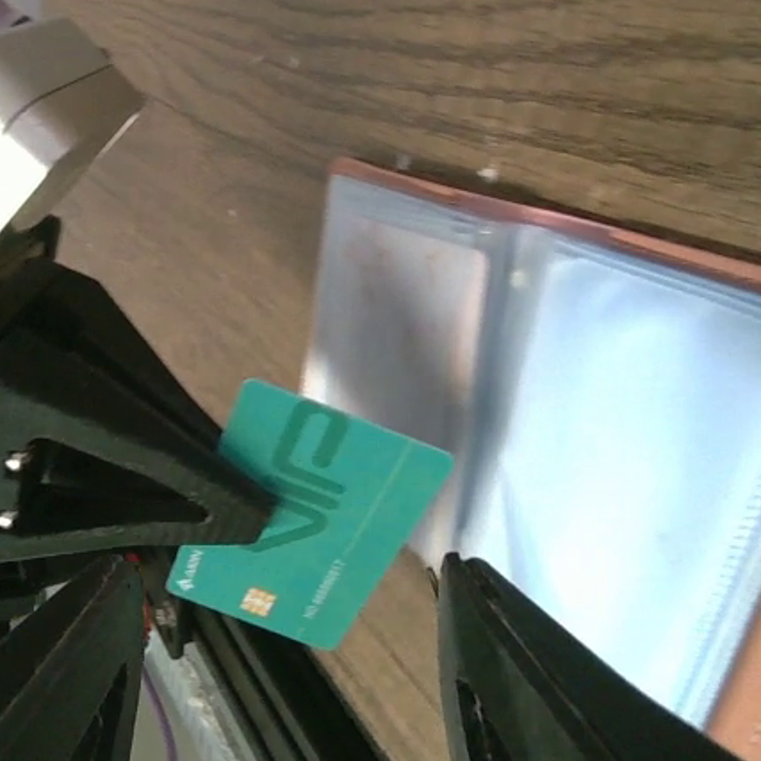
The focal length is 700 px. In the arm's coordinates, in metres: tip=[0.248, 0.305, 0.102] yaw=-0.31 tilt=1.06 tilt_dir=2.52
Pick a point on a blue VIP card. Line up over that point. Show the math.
Blue VIP card: at (351, 482)
Spot straight below the gripper: (649, 490)
Offset right in the image ≈ -0.057 m
Offset up in the image ≈ -0.011 m
Image right, in the arm's axes = (cos(yaw), sin(yaw)) = (cos(-0.31), sin(-0.31)) = (0.952, -0.305)
Image up, in the arm's axes = (-sin(yaw), cos(yaw)) = (0.305, 0.952)
Move = offset right * image right + offset up * image up = -0.057 * (0.952, -0.305) + (-0.011) * (0.305, 0.952) = (-0.058, 0.007) m
New position = tip + move = (0.248, 0.305) + (-0.058, 0.007) = (0.190, 0.312) m
Distance to move = sqrt((-0.058)^2 + 0.007^2) = 0.058 m
Lined up already (within 0.02 m)? 0.058 >= 0.02, so no
